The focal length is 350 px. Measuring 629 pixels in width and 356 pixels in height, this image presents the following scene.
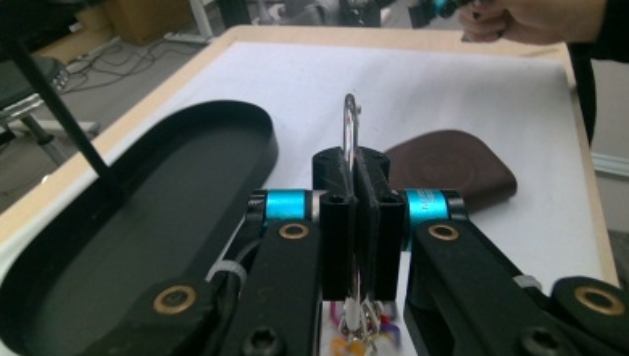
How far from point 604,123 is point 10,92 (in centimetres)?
178.3

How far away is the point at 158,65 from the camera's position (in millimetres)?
2118

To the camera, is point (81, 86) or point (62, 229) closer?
point (62, 229)

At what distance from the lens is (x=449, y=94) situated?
16.57 inches

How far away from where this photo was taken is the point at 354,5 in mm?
1913

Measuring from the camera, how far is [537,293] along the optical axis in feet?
0.203

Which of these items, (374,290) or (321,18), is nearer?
(374,290)

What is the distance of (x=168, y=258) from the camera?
0.996 feet

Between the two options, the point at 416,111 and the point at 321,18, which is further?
the point at 321,18

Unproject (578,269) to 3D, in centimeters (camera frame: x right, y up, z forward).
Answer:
(19.0, -6.6, 24.9)

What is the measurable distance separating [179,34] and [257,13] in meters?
0.563

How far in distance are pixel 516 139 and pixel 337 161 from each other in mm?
311

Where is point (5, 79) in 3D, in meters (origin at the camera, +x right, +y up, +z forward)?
(-0.833, 0.266, 0.939)

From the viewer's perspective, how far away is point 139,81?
6.565 feet

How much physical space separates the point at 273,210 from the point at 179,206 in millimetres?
285

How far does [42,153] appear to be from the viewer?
1.603 m

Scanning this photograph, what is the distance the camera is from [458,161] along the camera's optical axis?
0.979ft
